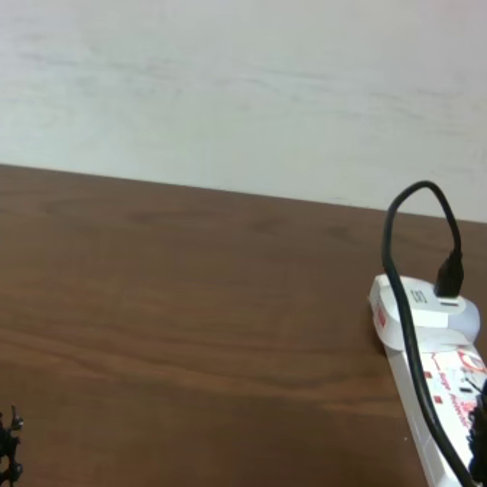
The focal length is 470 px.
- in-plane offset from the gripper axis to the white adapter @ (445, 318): Right: 15.2 centimeters, down: 10.4 centimeters.
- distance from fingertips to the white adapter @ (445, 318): 28.1 centimeters.
